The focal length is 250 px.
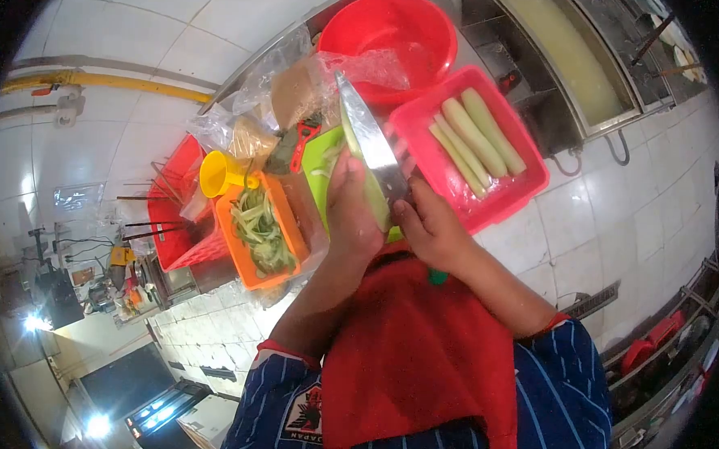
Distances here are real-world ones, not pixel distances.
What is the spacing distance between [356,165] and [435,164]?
0.328 metres

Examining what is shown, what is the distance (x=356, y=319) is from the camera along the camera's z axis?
306mm

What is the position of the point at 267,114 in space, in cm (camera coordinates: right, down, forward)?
(-26.6, -32.0, 63.7)

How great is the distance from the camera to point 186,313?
2.787m

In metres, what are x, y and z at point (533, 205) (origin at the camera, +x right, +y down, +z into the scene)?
(0.985, -0.109, 1.157)

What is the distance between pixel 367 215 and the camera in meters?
0.284

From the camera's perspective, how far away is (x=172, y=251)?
1.021m

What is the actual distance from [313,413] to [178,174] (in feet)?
3.792

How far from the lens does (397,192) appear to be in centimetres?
28.7

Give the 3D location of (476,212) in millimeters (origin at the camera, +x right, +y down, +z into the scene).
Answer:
(258, -26, 509)

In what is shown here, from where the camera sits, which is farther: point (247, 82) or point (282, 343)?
point (247, 82)

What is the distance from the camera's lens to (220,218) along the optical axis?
690mm

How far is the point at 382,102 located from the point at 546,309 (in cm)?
55.9

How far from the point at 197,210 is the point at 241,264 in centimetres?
41.7

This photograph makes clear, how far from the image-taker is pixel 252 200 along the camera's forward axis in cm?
62.7

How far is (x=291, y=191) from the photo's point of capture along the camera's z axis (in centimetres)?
69.3

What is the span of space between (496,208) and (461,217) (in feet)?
0.281

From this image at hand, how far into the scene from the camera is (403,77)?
53.2 cm

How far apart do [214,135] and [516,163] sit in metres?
0.770
